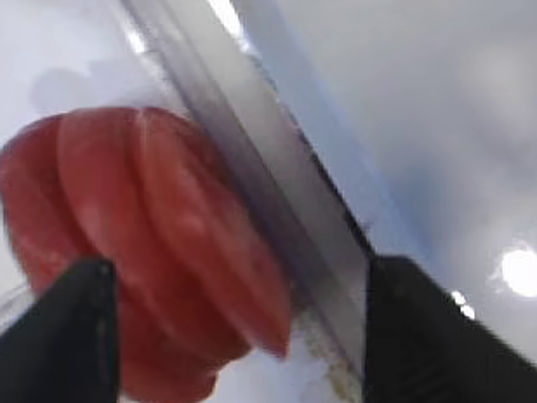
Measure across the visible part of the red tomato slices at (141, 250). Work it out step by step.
Physical span ~ 8.7 cm
Edges: (65, 113), (216, 384)
Apparent span = sqrt((216 - 65)**2 + (384 - 113)**2) = 310 px
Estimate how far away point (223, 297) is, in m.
0.181
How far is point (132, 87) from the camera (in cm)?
25.7
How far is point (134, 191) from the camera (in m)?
0.211
